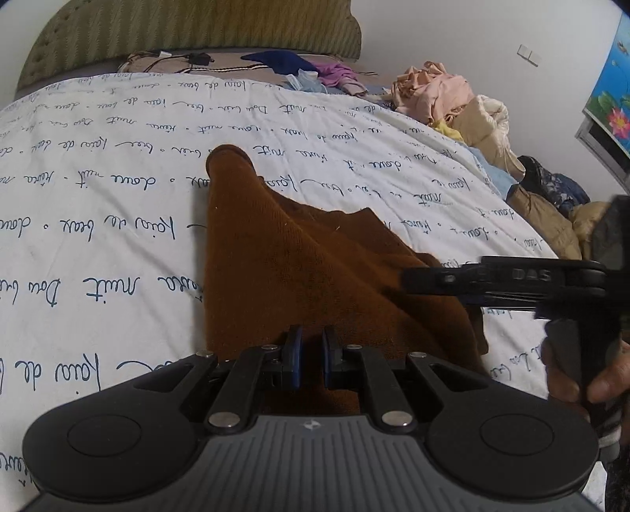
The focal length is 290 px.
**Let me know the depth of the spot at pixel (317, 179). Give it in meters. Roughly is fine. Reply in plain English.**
The estimated depth of the spot at pixel (317, 179) from the camera is 0.33 meters.

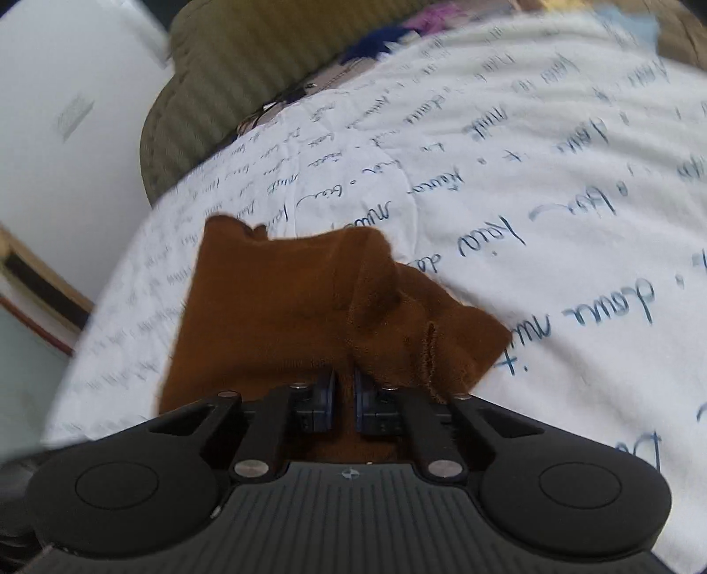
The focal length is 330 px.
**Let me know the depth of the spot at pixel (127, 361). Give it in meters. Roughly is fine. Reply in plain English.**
The estimated depth of the spot at pixel (127, 361) from the camera is 0.33 meters.

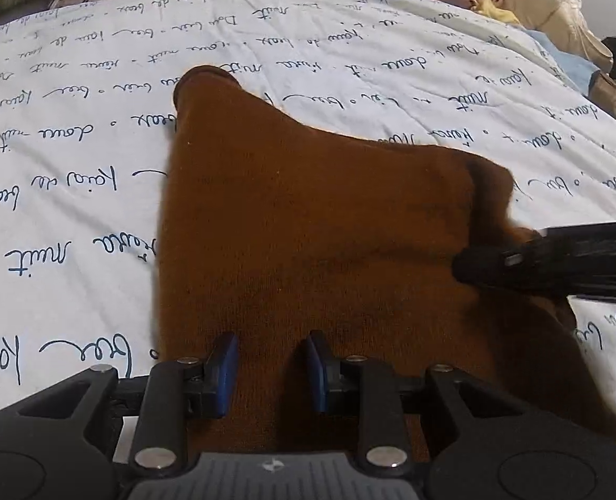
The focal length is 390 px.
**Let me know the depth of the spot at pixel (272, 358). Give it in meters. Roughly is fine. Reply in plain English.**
The estimated depth of the spot at pixel (272, 358) from the camera is 0.14 meters.

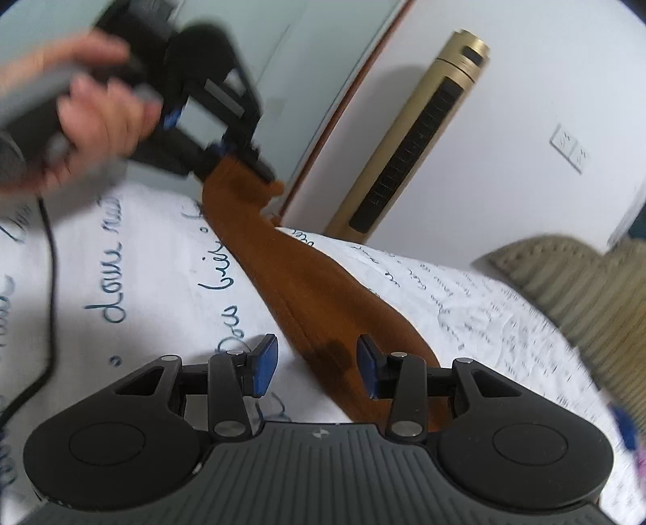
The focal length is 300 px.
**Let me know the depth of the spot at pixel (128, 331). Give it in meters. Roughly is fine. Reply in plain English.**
The estimated depth of the spot at pixel (128, 331) from the camera is 0.12 meters.

